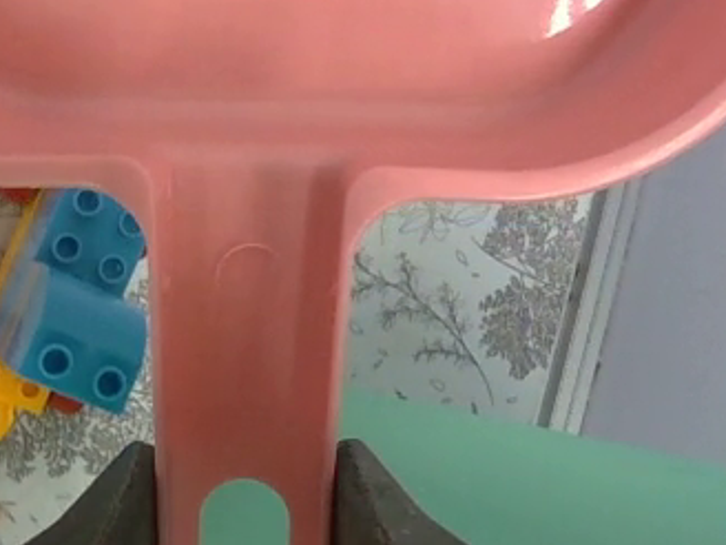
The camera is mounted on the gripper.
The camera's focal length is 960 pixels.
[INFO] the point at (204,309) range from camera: 13 centimetres
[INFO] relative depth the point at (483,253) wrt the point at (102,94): 32 centimetres
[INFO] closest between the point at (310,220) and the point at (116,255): the point at (310,220)
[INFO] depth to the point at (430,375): 45 centimetres
